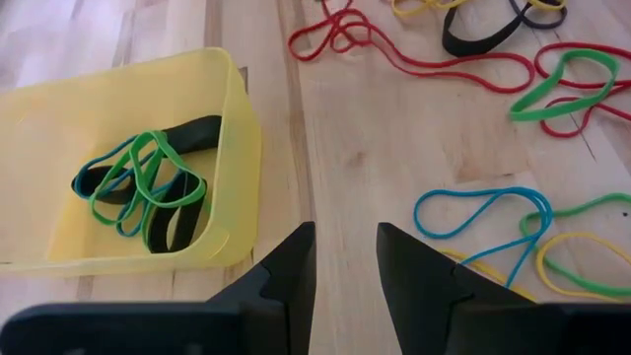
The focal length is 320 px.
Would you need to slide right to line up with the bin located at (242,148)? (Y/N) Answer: N
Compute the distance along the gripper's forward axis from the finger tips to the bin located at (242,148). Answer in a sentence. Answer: Along the tool axis, the bin located at (242,148) sits beyond the tool tip by 8.8 centimeters.
